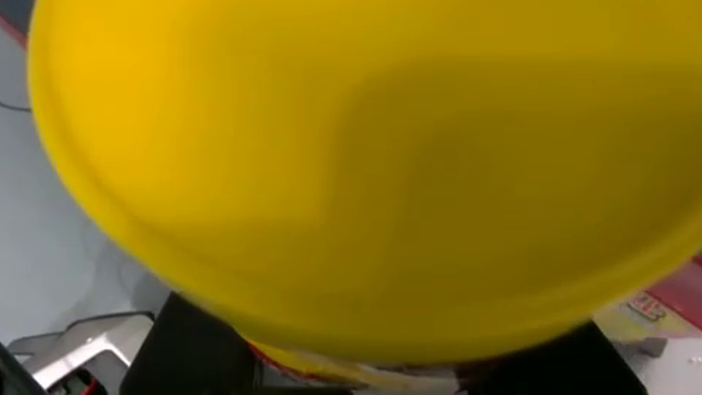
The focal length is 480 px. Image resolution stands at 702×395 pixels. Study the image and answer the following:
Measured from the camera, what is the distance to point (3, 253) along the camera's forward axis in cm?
118.5

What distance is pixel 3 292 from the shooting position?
3.817ft

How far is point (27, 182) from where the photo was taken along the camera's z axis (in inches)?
48.46

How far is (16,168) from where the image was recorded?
1240 millimetres

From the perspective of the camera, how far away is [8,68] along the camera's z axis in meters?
1.312

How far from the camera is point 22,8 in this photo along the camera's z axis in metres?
1.286

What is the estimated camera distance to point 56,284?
1174mm

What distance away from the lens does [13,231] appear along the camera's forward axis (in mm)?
1199

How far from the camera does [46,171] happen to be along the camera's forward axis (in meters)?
1.244
